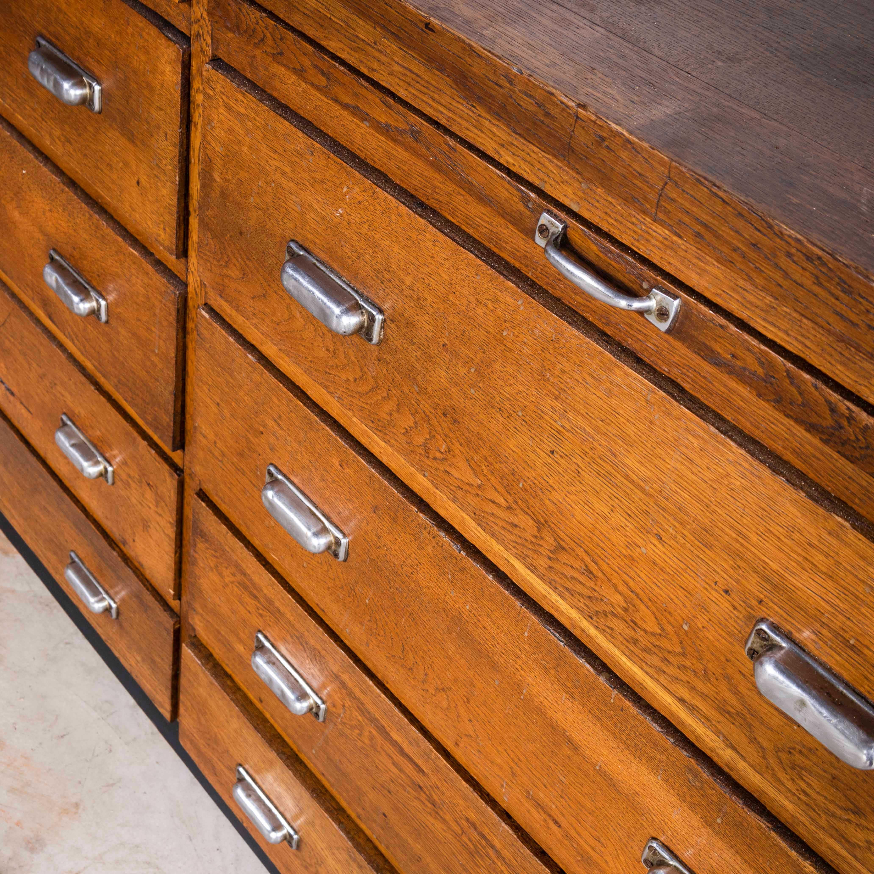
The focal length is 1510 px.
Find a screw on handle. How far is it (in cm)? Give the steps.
Position in the image: (597, 286)
Opposite edges: (534, 233), (674, 324)
Apparent size = sqrt((674 - 534)^2 + (324 - 233)^2) = 167 px
Physical size ≈ 10.0 cm
Depth = focal length * physical size / apparent size = 1510 * 10.0 / 167 = 90.4 cm
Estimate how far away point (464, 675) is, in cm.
114.2
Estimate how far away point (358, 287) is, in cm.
108.2
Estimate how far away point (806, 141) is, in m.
0.902
